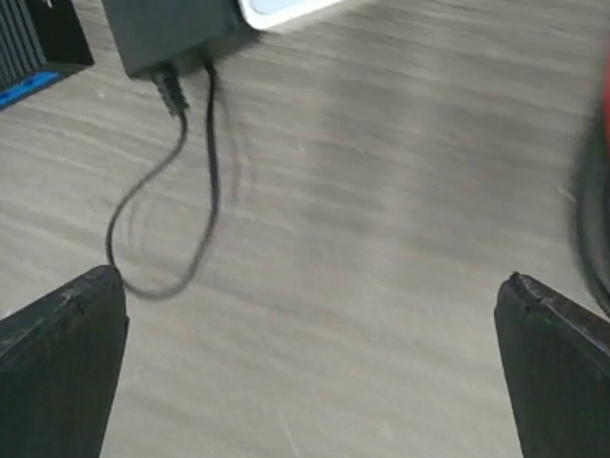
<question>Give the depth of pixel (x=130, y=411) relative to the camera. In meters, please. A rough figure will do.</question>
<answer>0.32m</answer>
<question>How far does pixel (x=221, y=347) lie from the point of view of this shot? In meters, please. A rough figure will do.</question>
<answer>0.30m</answer>
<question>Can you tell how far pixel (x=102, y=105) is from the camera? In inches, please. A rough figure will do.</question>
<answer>12in</answer>
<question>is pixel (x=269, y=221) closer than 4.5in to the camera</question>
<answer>no</answer>
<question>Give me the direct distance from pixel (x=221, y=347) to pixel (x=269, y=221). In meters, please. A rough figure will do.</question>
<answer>0.06m</answer>
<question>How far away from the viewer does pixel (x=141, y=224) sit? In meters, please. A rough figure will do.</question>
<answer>0.30m</answer>
